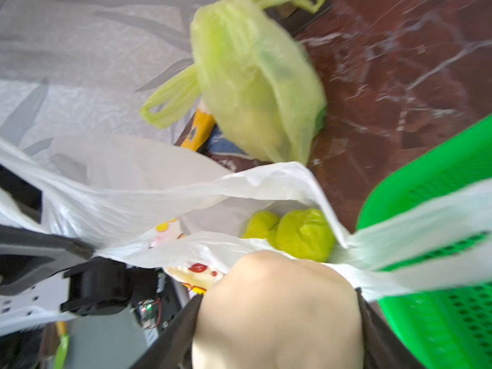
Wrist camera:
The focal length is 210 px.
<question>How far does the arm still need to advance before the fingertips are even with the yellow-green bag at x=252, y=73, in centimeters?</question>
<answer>23.3</answer>
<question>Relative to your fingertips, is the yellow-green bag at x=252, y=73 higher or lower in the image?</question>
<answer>higher</answer>
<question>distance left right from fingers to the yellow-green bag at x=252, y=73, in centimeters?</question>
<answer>left by 3.2</answer>
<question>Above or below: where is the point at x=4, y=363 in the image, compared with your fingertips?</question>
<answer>below</answer>
